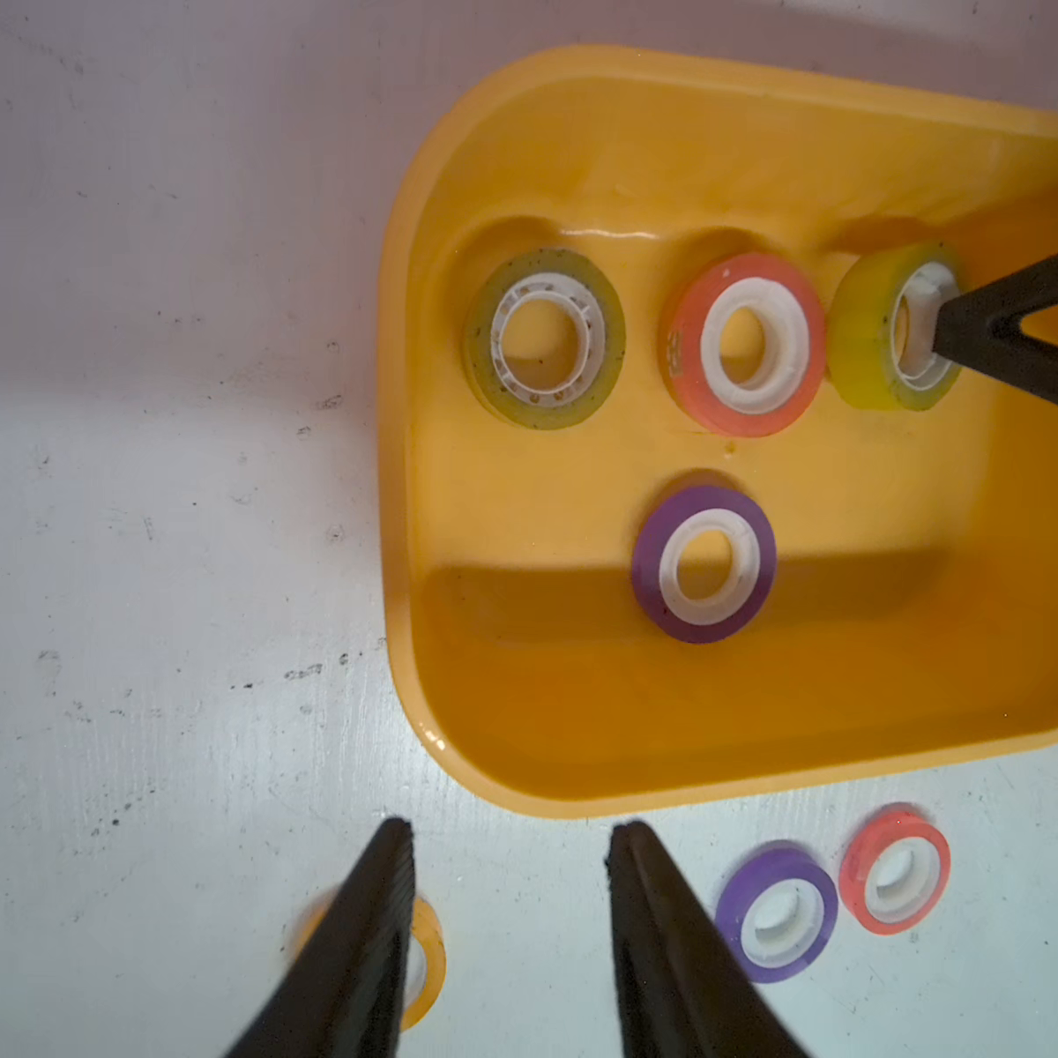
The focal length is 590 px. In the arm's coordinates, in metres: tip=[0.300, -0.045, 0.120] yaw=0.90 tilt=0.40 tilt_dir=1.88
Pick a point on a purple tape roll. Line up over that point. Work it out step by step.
Purple tape roll: at (710, 509)
Where the gripper would land: (457, 708)
Offset right in the picture ≈ 0.096 m
Offset up in the picture ≈ 0.038 m
Picture right, in the arm's axes = (cos(yaw), sin(yaw)) = (cos(0.90), sin(0.90)) = (0.622, 0.783)
Picture up, in the arm's axes = (-sin(yaw), cos(yaw)) = (-0.783, 0.622)
Move = offset right × picture right + offset up × picture up = 0.096 × (0.622, 0.783) + 0.038 × (-0.783, 0.622) = (0.030, 0.099) m
Target = tip + move = (0.300, -0.045) + (0.030, 0.099) = (0.330, 0.054) m
Length of the move = √(0.030² + 0.099²) = 0.103 m
Lined up before moving (within 0.02 m)? 0.103 ≥ 0.02, so no
